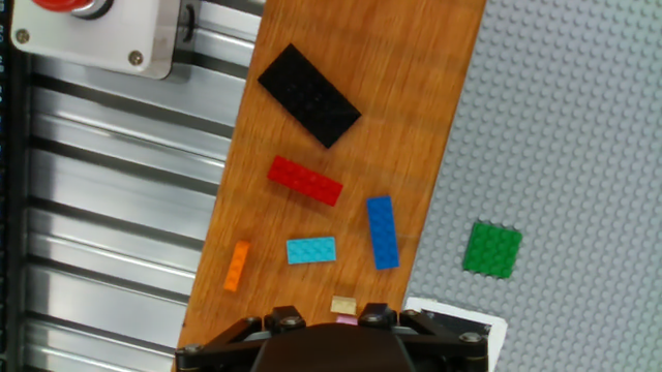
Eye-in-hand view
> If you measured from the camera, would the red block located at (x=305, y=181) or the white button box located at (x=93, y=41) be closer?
the white button box
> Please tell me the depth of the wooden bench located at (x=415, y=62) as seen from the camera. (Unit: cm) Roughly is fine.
30 centimeters
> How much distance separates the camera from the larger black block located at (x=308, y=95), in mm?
299 millimeters
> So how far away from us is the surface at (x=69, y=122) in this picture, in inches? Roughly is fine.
12 inches
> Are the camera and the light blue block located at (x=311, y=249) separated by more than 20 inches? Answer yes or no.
no
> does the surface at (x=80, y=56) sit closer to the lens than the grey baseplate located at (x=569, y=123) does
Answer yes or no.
yes
